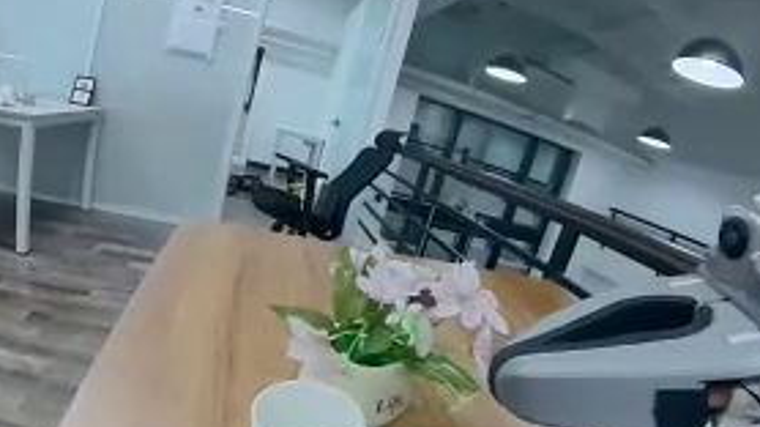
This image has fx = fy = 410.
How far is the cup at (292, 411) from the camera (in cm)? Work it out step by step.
Real size ≈ 7.2 cm
Edge pixels: (252, 420), (351, 400)
Size in pixels = √((351 - 252)² + (420 - 400)²) = 101 px
Distance = focal length · real size / size in pixels = 410 · 7.2 / 101 = 29.2 cm
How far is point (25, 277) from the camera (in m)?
1.687
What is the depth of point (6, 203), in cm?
237.3
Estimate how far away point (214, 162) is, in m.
2.949
